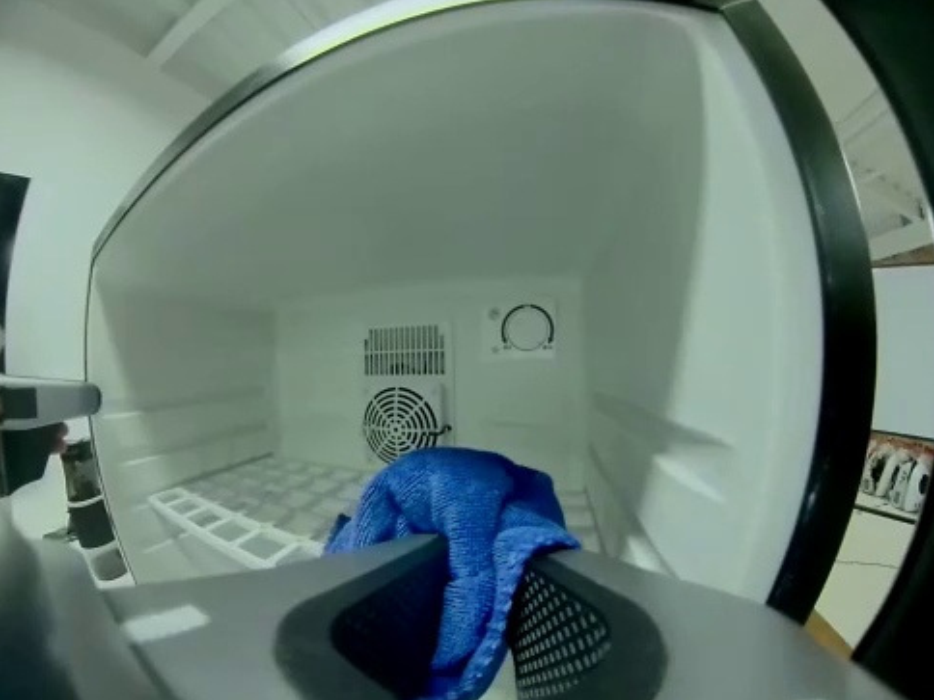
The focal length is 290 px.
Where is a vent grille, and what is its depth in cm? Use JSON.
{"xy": [412, 350], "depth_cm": 27.8}
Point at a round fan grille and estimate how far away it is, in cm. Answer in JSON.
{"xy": [400, 421], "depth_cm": 27.3}
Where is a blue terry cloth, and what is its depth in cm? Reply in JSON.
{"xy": [498, 513], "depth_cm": 9.9}
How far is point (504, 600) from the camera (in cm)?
8.9
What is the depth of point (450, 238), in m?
0.175
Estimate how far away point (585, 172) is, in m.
0.099
